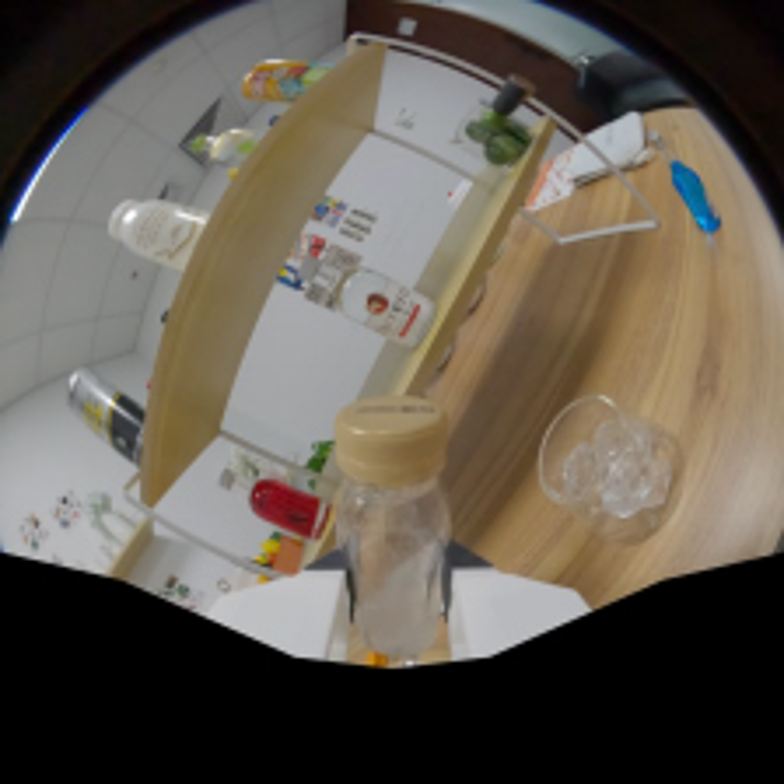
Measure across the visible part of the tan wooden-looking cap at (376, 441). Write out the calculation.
True size: about 2.8 cm
Opposite edges: (337, 441), (446, 441)
Size in the image = 446 - 337 = 109 px
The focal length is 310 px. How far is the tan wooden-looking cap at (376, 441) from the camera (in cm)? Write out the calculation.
Depth = focal length * true size / size in the image = 310 * 2.8 / 109 = 8.0 cm
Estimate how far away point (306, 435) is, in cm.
214.2
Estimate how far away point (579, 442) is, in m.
0.173
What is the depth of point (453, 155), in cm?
170.1
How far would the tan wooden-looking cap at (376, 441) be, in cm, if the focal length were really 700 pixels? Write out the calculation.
Depth = focal length * true size / size in the image = 700 * 2.8 / 109 = 18.0 cm
